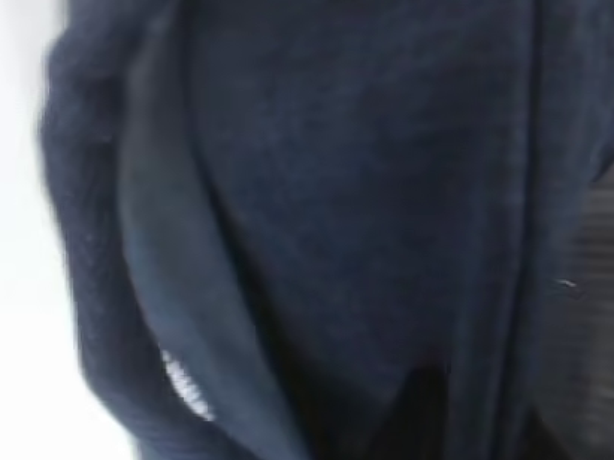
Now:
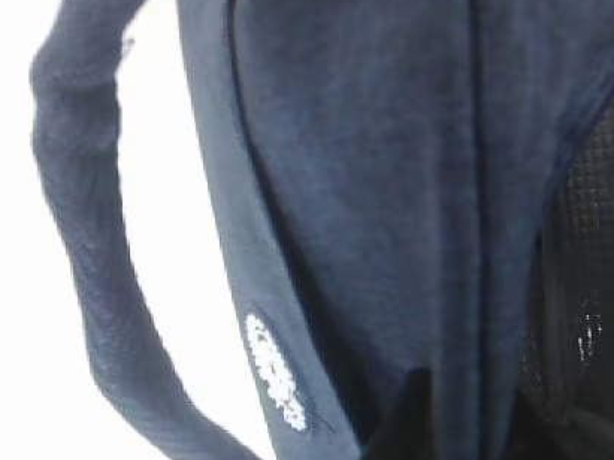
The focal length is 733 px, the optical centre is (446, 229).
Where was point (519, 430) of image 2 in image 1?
on the gripper
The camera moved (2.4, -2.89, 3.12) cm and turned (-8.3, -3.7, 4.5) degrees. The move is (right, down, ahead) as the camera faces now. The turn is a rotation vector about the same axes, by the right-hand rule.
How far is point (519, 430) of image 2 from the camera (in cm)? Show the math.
Match in image 1: it moves with the camera, so can't triangulate
Estimated depth ~ 9.9 cm
